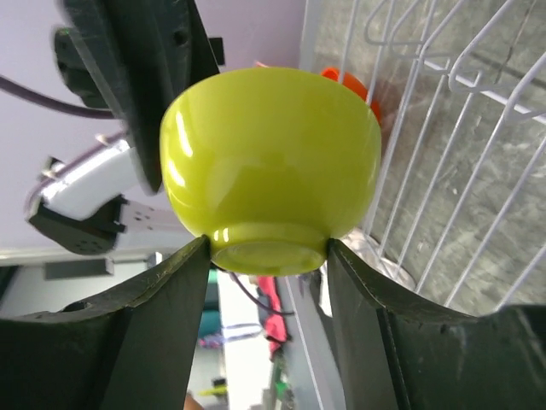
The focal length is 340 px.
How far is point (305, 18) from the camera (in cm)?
62.4
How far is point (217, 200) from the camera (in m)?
0.13
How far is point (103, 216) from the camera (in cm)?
46.8
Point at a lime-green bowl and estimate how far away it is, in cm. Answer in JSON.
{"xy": [271, 149], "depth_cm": 12.3}
